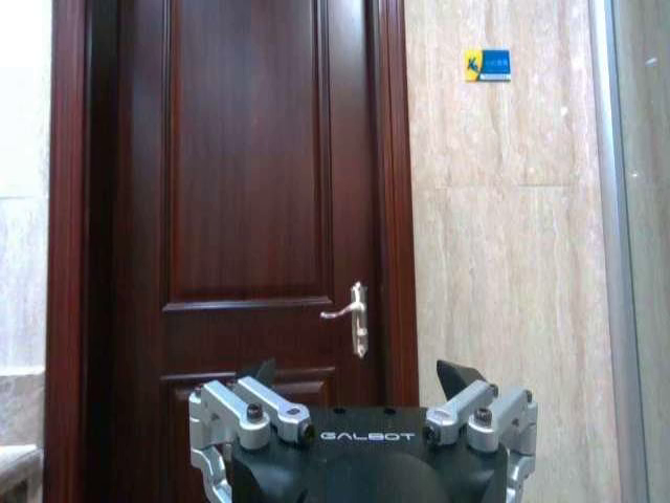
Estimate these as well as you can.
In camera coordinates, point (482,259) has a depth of 838mm.
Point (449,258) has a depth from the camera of 834mm.
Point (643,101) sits 883mm from the camera.
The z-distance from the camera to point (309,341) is 891mm.
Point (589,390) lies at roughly 827mm from the camera.
